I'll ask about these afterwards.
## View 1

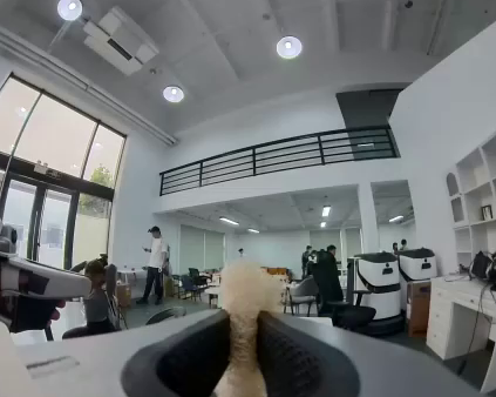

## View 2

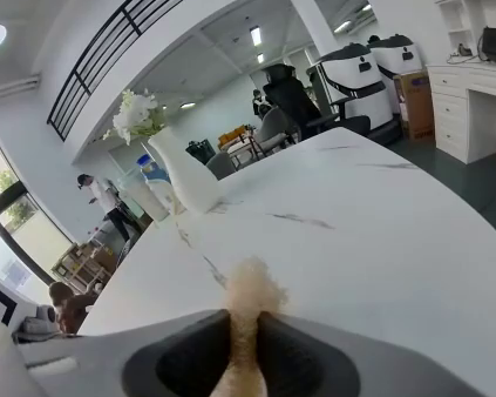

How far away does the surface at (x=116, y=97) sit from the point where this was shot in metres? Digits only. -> 2.49
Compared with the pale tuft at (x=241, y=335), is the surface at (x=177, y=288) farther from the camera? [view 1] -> Yes
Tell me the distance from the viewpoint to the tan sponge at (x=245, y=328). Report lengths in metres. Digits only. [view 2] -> 0.08
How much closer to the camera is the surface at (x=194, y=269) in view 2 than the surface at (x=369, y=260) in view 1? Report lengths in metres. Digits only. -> 1.71
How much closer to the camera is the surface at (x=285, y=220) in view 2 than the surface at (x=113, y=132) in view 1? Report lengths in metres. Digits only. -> 3.98
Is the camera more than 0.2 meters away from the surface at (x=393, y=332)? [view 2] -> No
